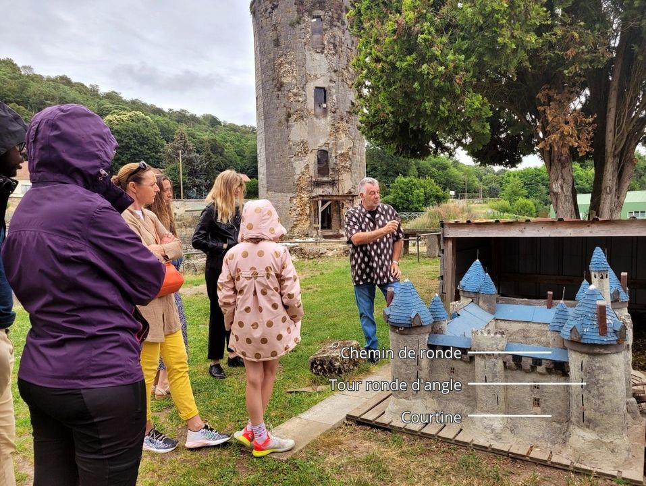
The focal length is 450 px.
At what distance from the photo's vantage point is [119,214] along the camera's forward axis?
1.95 meters

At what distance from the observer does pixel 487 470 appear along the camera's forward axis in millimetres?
3271

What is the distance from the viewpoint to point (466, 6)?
25.5 feet

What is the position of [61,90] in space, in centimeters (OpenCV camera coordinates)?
(-3589, -2095, 6141)

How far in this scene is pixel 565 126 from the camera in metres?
8.98

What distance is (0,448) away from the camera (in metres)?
2.23

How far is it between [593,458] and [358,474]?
1683 millimetres

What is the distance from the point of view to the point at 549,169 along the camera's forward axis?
1013cm

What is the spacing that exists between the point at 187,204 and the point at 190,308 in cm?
3430

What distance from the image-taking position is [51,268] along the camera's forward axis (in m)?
1.72

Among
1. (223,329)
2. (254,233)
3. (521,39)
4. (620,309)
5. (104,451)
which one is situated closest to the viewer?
(104,451)

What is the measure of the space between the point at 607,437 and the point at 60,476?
3.42 m

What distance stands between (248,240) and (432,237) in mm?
16151

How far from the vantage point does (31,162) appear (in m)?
1.85

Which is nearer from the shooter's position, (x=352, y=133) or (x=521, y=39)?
(x=521, y=39)

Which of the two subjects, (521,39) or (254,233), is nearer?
(254,233)

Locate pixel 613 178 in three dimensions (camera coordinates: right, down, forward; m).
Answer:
(6.49, -1.44, 9.99)

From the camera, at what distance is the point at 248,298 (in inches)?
129

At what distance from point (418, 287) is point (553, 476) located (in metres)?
8.36

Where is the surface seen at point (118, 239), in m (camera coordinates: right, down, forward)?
(-0.83, -0.02, 1.82)

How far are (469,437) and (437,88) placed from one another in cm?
651

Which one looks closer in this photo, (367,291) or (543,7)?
(367,291)

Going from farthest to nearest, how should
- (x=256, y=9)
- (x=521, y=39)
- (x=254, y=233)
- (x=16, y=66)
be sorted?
(x=16, y=66), (x=256, y=9), (x=521, y=39), (x=254, y=233)
